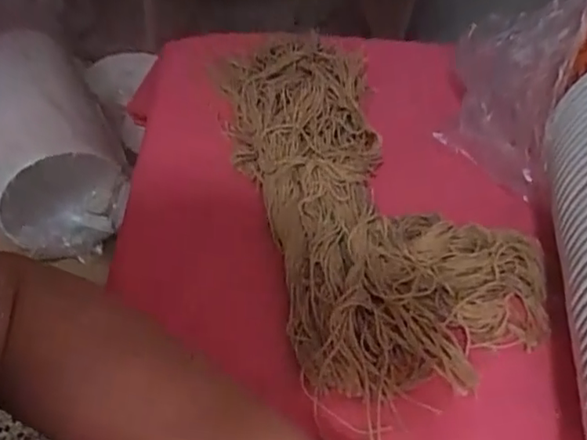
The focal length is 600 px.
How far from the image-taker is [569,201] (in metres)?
0.45

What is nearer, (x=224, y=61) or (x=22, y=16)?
(x=224, y=61)

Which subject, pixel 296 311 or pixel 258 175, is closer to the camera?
pixel 296 311

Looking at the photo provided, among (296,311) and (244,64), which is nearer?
(296,311)

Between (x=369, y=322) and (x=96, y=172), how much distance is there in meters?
0.46

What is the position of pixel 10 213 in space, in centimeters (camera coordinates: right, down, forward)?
(-34.5, -0.8, 72.0)

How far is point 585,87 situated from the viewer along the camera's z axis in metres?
0.45

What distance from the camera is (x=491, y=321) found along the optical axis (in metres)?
0.41

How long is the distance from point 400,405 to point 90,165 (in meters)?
0.50

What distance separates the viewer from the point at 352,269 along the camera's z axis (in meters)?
0.40

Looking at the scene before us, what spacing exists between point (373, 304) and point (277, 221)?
0.12 m

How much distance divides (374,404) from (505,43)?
1.252ft

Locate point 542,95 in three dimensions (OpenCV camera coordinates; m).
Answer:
(0.205, -0.102, 0.504)

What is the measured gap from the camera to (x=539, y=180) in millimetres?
485

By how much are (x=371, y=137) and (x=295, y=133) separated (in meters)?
0.08

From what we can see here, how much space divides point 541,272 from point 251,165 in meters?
0.24

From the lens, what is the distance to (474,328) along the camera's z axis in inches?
16.08

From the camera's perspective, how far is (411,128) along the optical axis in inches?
31.83

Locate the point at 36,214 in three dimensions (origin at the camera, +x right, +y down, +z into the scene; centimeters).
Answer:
(-31.5, -0.7, 72.3)

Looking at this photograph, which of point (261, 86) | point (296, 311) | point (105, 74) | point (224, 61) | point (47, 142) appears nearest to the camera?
point (296, 311)

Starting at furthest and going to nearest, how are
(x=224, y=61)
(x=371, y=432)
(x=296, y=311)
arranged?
1. (x=224, y=61)
2. (x=296, y=311)
3. (x=371, y=432)

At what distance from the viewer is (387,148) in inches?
33.09

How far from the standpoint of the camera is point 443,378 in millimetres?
391
